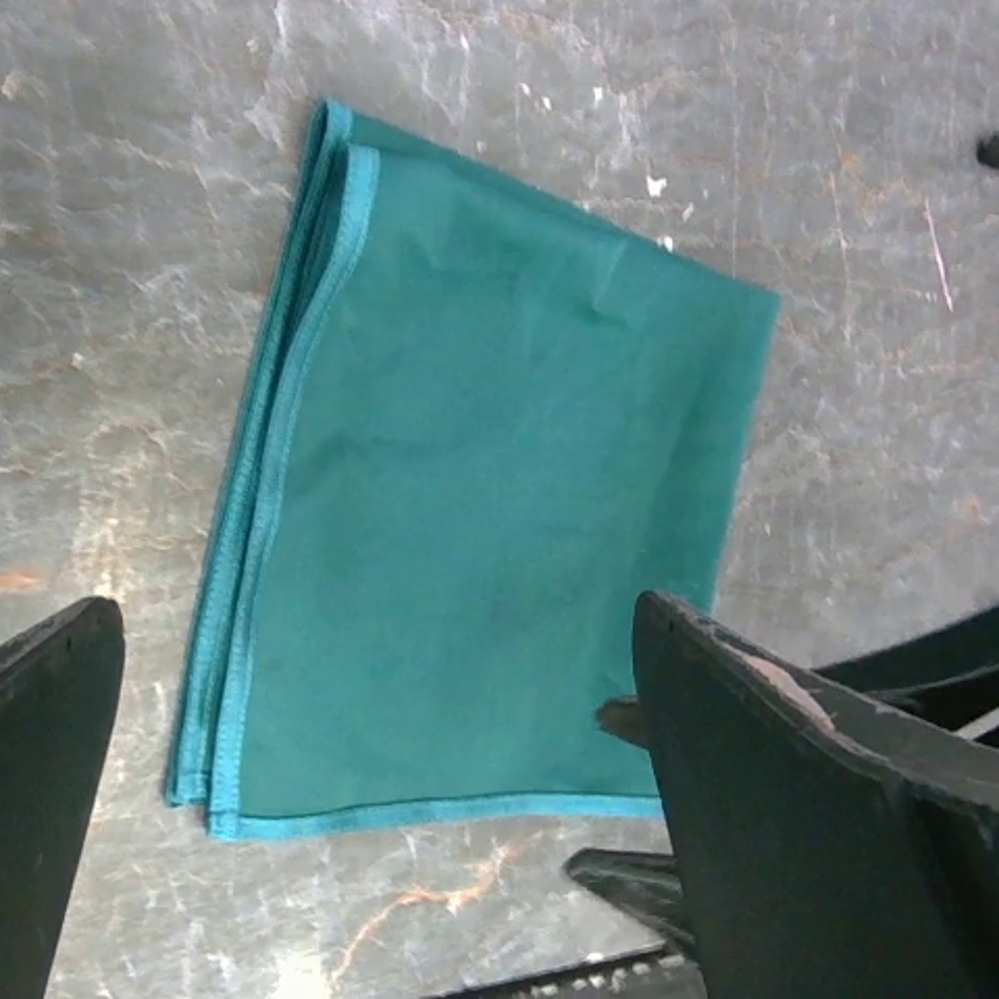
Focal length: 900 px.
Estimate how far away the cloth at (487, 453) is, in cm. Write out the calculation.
Physical span ≈ 24.4 cm
Edges: (401, 822), (548, 196)
Apparent span = sqrt((548 - 401)^2 + (822 - 196)^2) = 643 px
Depth = focal length * physical span / apparent span = 900 * 24.4 / 643 = 34.2 cm
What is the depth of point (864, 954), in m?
0.077
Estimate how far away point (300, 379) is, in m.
0.291
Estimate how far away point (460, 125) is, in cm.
30.7
